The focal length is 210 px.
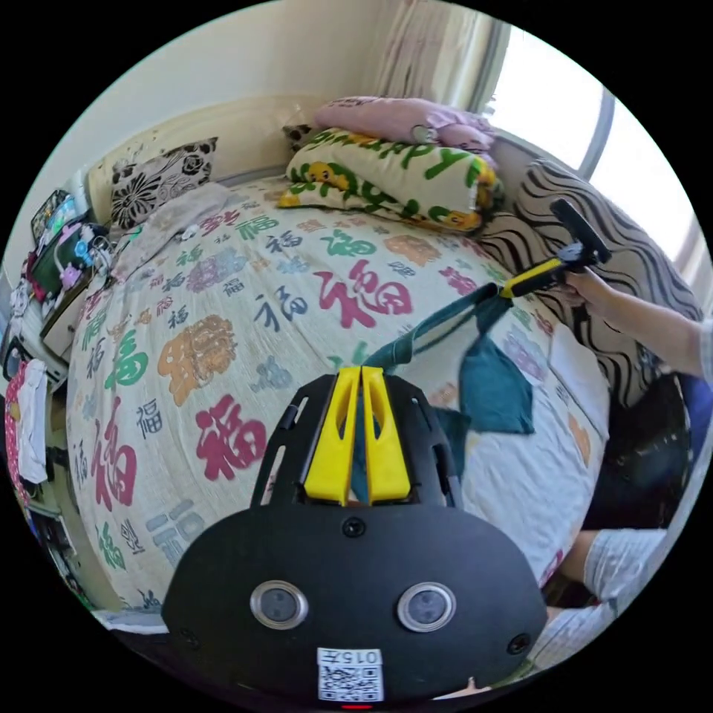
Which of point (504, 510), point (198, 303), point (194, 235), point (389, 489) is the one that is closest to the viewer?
point (389, 489)

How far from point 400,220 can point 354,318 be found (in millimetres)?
574

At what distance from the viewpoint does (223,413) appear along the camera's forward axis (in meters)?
0.28

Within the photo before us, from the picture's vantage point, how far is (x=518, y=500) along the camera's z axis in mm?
258

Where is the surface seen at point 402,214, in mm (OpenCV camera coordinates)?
(168, -580, 676)

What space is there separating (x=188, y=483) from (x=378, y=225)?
33.76 inches

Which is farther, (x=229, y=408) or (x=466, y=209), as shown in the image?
(x=466, y=209)

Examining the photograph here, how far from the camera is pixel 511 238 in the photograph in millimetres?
598

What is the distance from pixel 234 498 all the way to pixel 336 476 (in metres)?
0.28

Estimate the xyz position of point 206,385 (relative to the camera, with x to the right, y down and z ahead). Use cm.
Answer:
(-26.1, 3.6, 30.1)

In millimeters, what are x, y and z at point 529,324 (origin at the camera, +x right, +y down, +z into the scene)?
(532, -122, 512)

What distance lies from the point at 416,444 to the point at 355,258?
20.77 inches

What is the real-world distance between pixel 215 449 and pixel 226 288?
0.36 meters

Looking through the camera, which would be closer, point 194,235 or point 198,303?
point 198,303

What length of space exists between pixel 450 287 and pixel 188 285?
701 mm

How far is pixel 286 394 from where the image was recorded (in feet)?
1.03

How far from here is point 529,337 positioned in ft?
1.57

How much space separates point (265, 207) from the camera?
2.087 feet

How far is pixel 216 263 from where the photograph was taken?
1.504 feet

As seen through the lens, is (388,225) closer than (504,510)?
No

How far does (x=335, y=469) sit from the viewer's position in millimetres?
67

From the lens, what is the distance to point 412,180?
20.62 inches

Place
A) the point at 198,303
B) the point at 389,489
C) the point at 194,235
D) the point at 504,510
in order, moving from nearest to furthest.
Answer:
the point at 389,489, the point at 504,510, the point at 198,303, the point at 194,235
